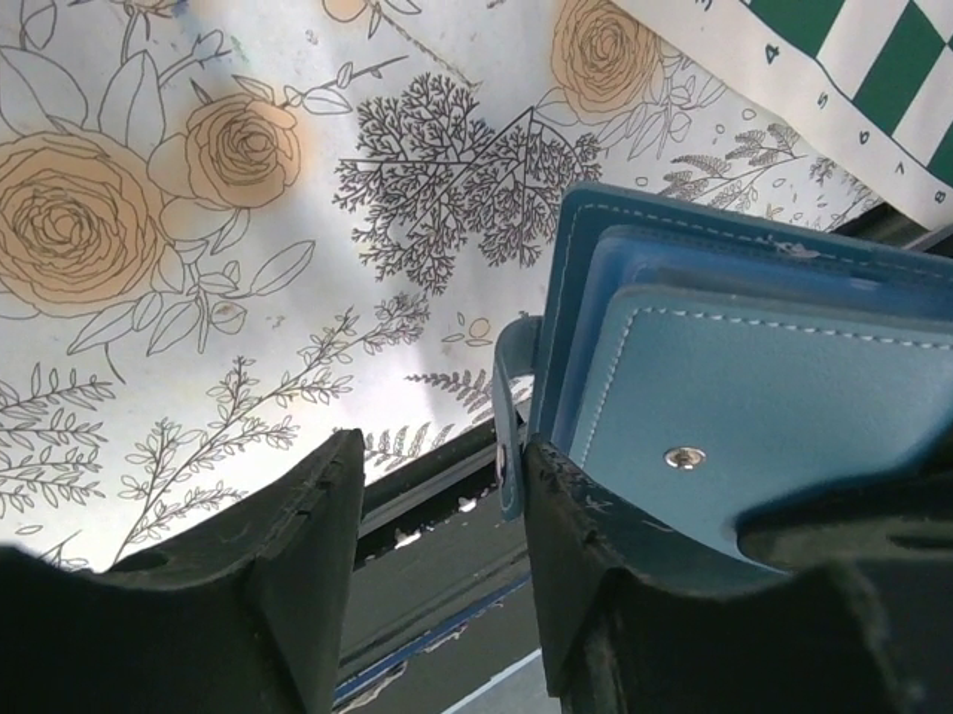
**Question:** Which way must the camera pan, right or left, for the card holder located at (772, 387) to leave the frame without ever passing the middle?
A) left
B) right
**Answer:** A) left

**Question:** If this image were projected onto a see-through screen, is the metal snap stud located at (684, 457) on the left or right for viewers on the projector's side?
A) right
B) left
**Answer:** A) right

